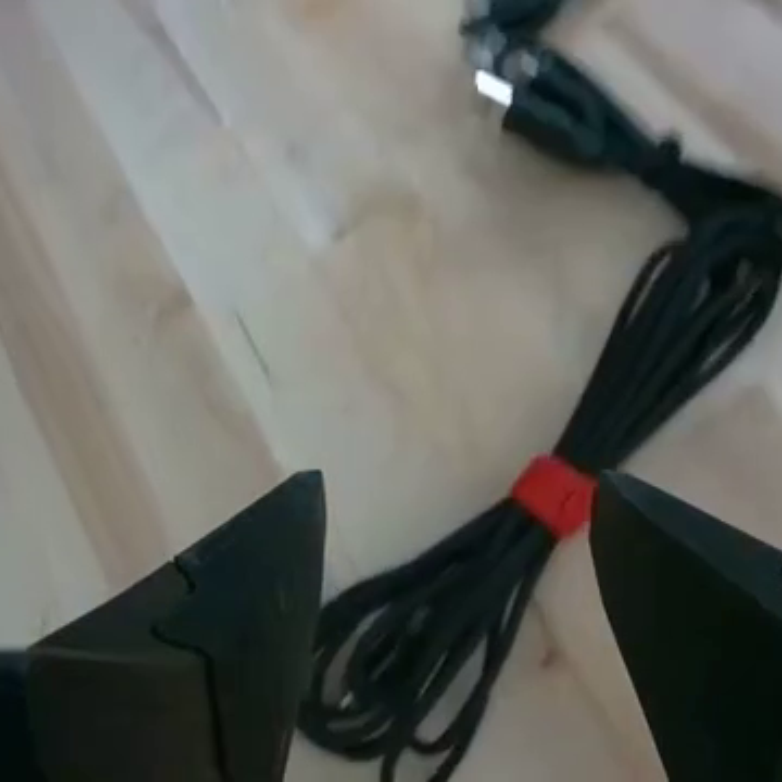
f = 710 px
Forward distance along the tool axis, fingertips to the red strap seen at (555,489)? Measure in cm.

7.0

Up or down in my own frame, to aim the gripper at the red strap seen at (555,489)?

down

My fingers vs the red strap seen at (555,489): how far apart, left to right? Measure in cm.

2.9 right

